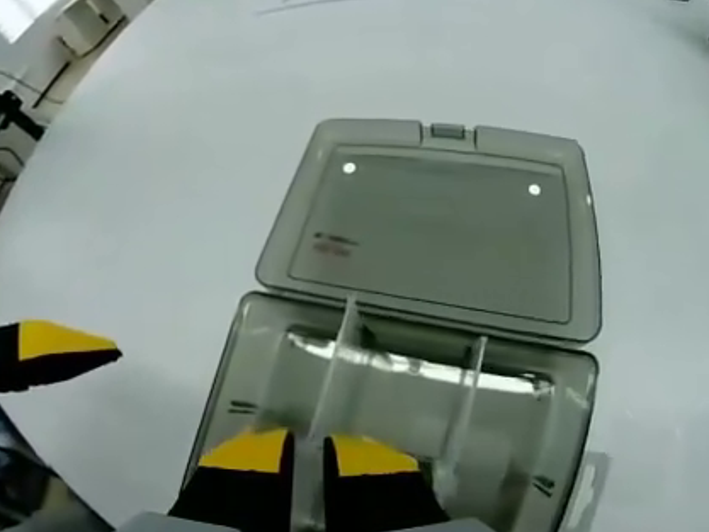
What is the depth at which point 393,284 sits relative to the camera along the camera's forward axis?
165mm

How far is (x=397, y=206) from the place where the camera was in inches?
7.34

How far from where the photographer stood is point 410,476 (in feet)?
0.262

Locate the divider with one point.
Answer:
(337, 364)

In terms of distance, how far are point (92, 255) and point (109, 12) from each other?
4.780 metres

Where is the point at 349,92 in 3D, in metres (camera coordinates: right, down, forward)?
(-0.001, -0.138, 0.263)

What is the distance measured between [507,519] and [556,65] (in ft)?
1.039

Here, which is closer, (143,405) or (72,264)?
(143,405)

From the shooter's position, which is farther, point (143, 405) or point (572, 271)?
point (143, 405)

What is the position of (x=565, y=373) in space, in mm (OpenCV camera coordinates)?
(89, 43, 127)

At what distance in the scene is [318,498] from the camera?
6.05 inches

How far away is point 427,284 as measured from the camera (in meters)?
0.163

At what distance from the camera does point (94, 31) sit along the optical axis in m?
2.713

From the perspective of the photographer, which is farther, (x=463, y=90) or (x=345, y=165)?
(x=463, y=90)

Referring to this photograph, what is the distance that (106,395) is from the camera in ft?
0.679

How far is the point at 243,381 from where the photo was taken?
162 mm

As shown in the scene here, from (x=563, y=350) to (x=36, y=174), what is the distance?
0.665 meters

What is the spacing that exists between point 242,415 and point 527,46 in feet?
1.150

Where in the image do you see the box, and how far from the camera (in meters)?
(567, 418), 0.120 meters
